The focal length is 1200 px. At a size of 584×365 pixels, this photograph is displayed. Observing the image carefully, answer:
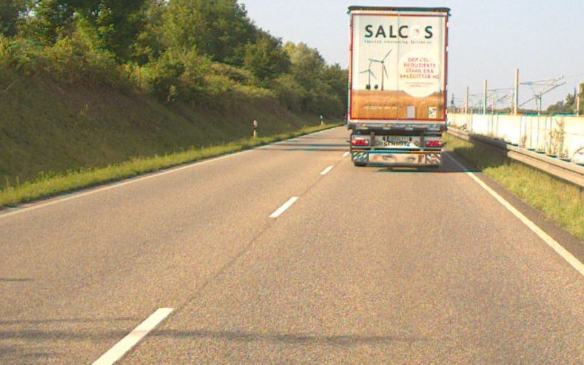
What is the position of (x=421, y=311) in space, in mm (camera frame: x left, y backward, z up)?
(-987, -9141, -940)

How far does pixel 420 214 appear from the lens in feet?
57.9

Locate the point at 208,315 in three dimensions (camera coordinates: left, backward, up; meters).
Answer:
(0.61, -9.04, -0.93)

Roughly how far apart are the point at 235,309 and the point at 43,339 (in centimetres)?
164

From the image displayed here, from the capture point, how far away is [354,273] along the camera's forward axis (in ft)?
36.8

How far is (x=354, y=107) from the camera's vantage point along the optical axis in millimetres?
29568

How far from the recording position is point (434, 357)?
24.4 feet

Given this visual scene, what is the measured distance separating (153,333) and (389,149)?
28141 millimetres

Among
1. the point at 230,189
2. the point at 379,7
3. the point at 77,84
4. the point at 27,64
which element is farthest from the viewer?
the point at 77,84

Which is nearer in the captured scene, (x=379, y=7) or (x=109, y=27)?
(x=379, y=7)

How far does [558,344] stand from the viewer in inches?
308

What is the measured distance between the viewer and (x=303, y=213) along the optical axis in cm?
1769

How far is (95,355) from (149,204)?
1139cm

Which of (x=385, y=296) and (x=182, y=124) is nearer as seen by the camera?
(x=385, y=296)

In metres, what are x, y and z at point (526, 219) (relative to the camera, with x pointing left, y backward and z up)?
(-3.31, -16.68, -0.51)

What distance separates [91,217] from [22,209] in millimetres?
1637

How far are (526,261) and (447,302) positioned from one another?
2.81m

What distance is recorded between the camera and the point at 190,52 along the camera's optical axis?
6561 cm

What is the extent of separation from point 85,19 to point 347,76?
2409cm

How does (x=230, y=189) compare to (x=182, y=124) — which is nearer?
(x=230, y=189)

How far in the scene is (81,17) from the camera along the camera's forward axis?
44714mm

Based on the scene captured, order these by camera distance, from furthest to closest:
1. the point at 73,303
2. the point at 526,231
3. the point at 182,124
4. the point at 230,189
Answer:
the point at 182,124, the point at 230,189, the point at 526,231, the point at 73,303

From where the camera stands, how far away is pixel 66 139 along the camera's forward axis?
3403 centimetres
